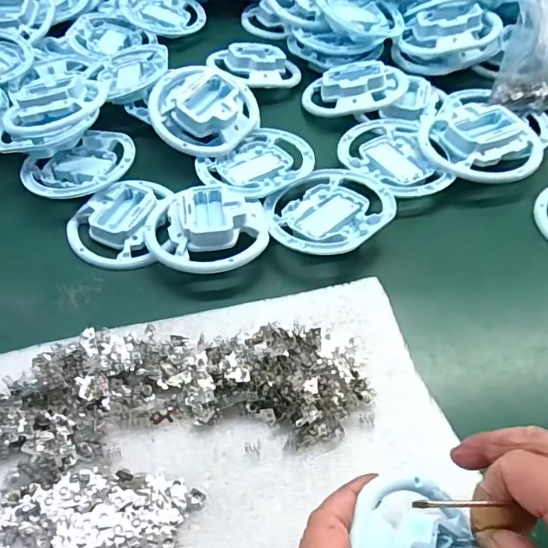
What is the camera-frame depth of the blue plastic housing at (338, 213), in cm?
41.1
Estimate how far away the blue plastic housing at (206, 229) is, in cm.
39.1
